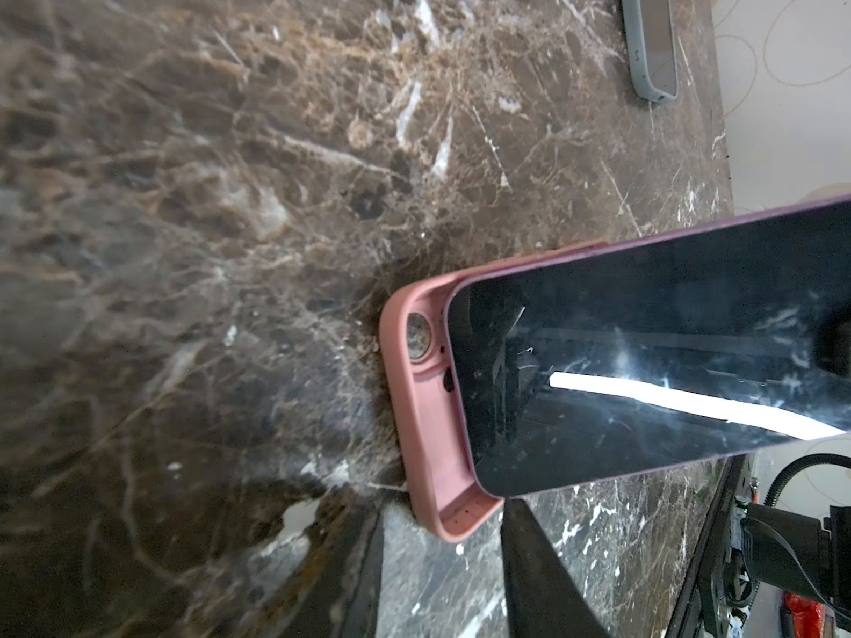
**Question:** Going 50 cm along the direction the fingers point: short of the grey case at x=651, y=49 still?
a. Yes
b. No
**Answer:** b.

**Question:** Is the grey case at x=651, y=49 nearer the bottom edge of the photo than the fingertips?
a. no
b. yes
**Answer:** a.

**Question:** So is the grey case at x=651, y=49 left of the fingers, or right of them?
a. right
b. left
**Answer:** a.

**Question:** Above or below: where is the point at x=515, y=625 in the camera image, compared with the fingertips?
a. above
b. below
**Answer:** b.

